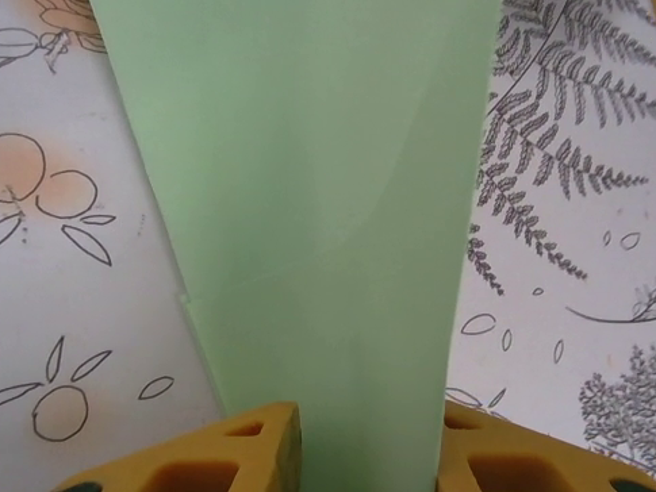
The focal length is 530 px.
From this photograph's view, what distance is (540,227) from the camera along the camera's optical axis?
0.134 m

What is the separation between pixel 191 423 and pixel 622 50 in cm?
16.8

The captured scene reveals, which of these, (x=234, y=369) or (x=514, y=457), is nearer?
(x=514, y=457)

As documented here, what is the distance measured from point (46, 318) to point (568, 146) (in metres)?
0.133

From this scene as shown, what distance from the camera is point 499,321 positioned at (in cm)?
12.2

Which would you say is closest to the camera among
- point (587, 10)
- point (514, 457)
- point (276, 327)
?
point (514, 457)

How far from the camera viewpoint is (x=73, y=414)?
87 mm

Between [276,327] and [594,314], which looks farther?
[594,314]

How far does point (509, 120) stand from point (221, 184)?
8.2cm

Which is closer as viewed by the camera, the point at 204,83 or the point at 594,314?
the point at 204,83

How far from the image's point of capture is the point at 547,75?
149 mm

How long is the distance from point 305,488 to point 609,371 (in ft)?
0.282

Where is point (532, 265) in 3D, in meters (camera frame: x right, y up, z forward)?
(0.050, -0.005, 0.130)

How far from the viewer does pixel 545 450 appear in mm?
71

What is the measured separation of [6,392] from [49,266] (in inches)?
0.81

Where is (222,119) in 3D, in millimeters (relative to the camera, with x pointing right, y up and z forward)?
(-20, 24, 100)

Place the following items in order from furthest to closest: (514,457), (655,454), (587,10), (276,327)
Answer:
1. (587,10)
2. (655,454)
3. (276,327)
4. (514,457)

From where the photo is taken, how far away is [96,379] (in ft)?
0.293

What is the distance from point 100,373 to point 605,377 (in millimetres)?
115

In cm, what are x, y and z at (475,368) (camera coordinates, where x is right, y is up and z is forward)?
(3.2, -2.7, 11.7)

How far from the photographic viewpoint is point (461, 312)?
11.9 cm

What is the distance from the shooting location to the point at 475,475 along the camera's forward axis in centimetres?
7.0

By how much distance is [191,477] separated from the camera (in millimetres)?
74
